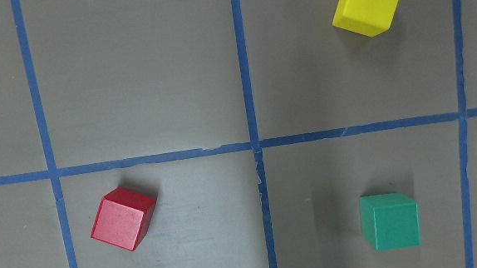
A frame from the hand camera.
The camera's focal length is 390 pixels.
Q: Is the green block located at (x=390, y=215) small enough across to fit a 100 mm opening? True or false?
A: true
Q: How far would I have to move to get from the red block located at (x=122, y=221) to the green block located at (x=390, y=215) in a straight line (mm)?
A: 286
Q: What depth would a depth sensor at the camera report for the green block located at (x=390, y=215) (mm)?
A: 413
